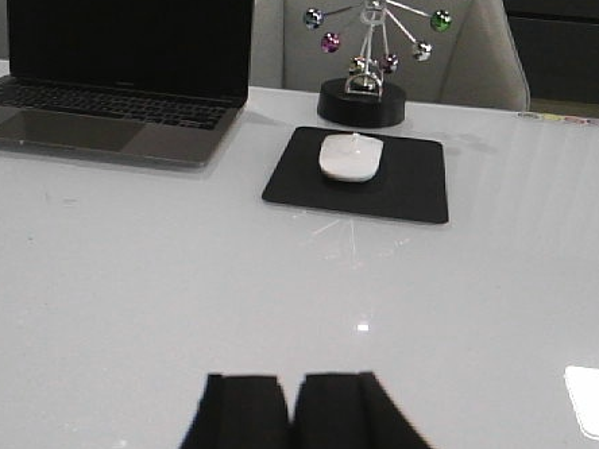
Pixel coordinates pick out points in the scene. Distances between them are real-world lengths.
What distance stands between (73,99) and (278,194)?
31.5 centimetres

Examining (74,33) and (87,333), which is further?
(74,33)

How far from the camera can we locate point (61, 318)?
1.347ft

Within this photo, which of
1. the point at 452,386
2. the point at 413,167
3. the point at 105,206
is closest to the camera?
the point at 452,386

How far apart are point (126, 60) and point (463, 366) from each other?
581mm

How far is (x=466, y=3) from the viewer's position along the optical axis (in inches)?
38.78

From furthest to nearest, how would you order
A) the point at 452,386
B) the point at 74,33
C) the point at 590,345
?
the point at 74,33, the point at 590,345, the point at 452,386

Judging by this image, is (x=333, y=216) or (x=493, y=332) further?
(x=333, y=216)

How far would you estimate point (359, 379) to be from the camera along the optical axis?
0.113 m

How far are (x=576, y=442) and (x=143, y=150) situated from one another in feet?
1.485

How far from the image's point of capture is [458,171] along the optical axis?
2.213 ft

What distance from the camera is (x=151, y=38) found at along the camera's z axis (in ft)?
2.603

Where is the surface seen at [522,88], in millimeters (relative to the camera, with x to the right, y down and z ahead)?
(297, -181, 905)

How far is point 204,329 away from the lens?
0.411m

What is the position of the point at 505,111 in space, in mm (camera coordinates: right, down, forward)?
(263, -145, 869)

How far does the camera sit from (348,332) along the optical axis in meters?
0.421

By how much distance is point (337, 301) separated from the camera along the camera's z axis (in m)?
0.451

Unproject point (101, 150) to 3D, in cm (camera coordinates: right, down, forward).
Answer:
(-18.8, -7.1, 63.2)

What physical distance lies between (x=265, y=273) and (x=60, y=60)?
49.1 cm

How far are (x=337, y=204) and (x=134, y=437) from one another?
1.003 ft

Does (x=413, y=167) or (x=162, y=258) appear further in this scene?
(x=413, y=167)

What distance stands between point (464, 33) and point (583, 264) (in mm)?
551

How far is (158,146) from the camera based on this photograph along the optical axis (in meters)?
0.649
